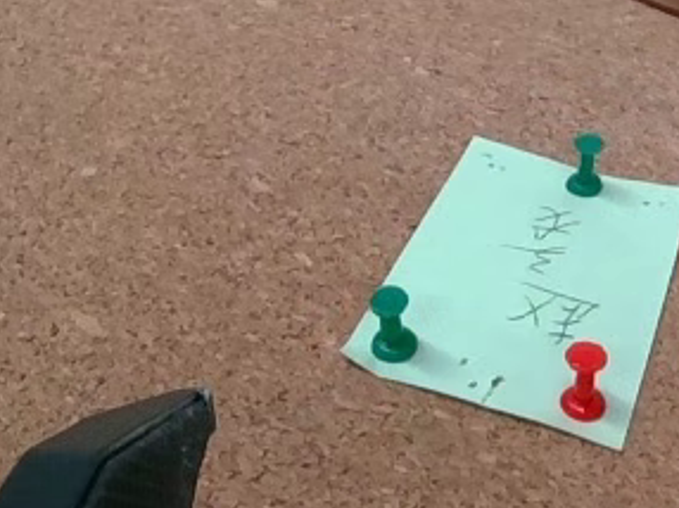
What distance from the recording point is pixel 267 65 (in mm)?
238

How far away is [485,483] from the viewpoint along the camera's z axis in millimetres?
141

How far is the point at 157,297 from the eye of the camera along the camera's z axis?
0.17 metres

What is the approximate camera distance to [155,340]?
0.17 meters

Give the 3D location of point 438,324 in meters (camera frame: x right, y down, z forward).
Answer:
(0.018, 0.013, 0.168)

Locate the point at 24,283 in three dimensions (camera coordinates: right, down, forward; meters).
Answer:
(-0.056, 0.006, 0.175)

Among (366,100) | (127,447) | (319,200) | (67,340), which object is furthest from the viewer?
(366,100)

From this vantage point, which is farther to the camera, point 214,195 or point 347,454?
point 214,195

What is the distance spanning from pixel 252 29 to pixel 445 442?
14.3 cm

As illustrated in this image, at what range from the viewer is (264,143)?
0.692 ft

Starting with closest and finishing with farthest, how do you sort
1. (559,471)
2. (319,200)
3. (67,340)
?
(559,471) → (67,340) → (319,200)

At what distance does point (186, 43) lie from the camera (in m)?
0.25

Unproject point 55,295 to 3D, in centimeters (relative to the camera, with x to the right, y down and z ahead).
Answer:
(-5.0, 0.8, 17.3)

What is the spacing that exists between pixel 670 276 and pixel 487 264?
0.118ft

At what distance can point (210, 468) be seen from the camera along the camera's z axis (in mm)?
143

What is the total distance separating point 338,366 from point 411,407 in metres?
0.01

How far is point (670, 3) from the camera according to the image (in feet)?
0.89

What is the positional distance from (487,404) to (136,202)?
0.278ft

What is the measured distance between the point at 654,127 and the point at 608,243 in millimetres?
49

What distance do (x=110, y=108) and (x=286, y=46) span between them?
50 millimetres

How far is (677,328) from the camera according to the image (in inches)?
6.56

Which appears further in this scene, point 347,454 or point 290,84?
point 290,84

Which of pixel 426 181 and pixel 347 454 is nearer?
pixel 347 454
